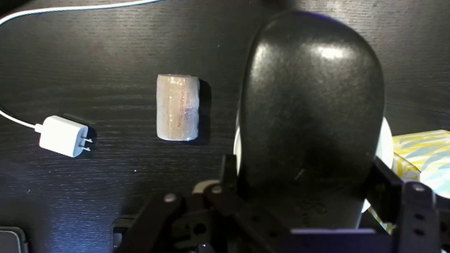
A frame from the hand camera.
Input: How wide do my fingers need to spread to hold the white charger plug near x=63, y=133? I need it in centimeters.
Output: Approximately 4.5 cm.
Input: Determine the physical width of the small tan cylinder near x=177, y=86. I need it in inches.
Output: 1.9 in, roughly.
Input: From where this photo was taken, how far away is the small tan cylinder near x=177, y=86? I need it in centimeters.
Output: The camera is 33.6 cm from the small tan cylinder near x=177, y=86.
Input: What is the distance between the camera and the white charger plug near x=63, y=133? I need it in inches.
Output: The white charger plug near x=63, y=133 sits about 14.4 in away.
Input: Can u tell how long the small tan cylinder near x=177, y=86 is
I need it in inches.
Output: It comes to about 3.1 in.
